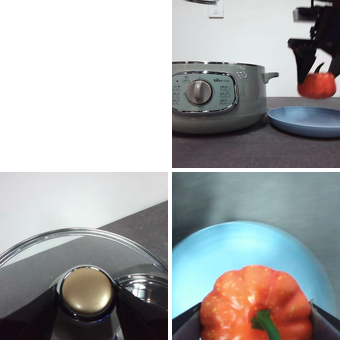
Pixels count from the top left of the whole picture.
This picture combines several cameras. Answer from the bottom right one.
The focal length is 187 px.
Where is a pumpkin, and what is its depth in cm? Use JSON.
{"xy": [257, 317], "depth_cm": 10.0}
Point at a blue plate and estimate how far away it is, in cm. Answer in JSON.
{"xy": [240, 254], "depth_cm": 24.0}
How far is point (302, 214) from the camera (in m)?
0.259
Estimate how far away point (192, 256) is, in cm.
22.5
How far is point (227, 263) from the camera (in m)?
0.237
